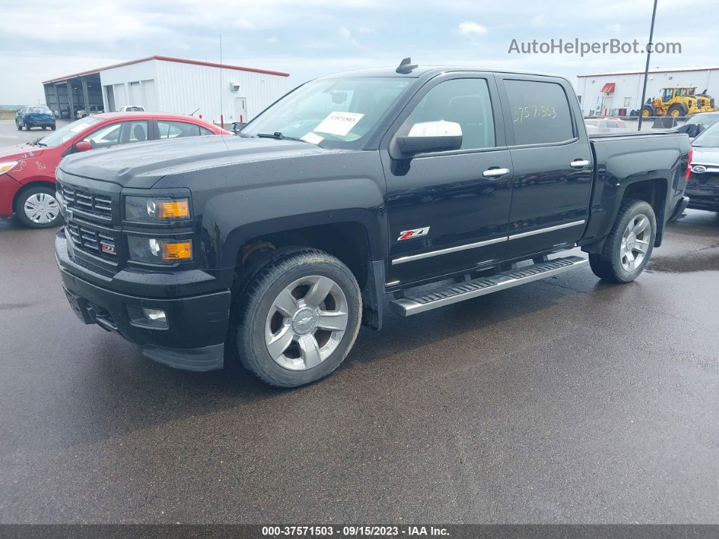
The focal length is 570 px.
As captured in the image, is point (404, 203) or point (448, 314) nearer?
point (404, 203)

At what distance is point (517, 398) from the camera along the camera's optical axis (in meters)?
3.45

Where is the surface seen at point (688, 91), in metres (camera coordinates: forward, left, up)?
(35.87, -20.74, 11.19)

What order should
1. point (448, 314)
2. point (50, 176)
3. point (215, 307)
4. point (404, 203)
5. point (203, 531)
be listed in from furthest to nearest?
point (50, 176), point (448, 314), point (404, 203), point (215, 307), point (203, 531)

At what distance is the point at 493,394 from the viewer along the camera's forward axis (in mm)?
3482

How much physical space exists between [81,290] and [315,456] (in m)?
1.67

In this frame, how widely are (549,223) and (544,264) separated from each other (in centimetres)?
50

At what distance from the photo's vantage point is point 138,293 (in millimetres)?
2932

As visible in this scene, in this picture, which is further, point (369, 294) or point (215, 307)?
point (369, 294)

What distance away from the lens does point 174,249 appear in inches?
113

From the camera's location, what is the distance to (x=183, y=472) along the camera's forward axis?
269 centimetres

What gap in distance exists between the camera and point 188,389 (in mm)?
3482

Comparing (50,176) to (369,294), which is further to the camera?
(50,176)

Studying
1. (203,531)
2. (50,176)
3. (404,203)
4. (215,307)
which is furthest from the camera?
(50,176)

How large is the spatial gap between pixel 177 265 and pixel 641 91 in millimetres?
45909

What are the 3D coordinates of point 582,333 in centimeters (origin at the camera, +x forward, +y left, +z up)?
(449, -176, -51)

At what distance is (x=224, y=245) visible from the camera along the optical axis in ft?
9.66

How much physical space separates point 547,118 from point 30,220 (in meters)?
6.97

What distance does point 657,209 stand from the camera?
5.83 meters

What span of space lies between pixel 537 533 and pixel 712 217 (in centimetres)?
964

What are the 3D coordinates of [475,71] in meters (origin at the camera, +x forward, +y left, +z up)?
(4.16, -0.84, 1.45)

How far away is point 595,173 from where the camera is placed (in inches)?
191

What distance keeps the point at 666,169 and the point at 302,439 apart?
4550mm
